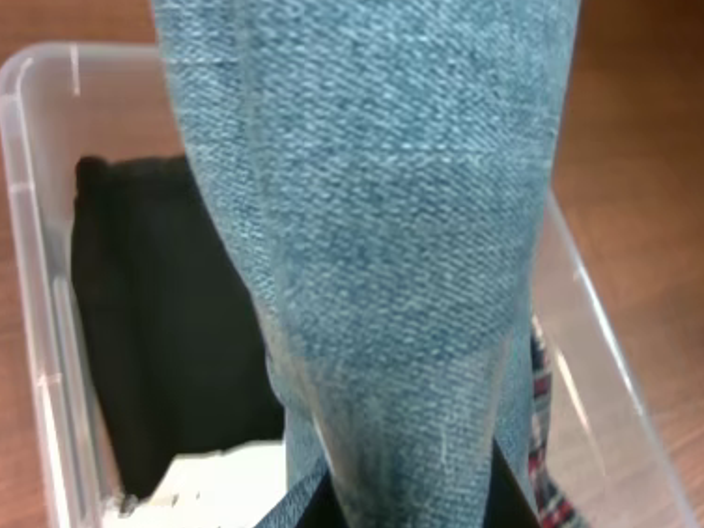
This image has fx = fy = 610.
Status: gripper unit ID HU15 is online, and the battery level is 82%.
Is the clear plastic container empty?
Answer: No, it is not.
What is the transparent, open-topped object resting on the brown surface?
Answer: A clear plastic bin
Is the black garment at column 163, row 319 nearer the camera than the spot at column 499, row 527, or is it the reverse?
Answer: That would be the spot at column 499, row 527.
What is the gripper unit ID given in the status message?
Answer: The gripper unit ID is HU15.
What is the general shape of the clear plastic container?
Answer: Rectangular with rounded corners
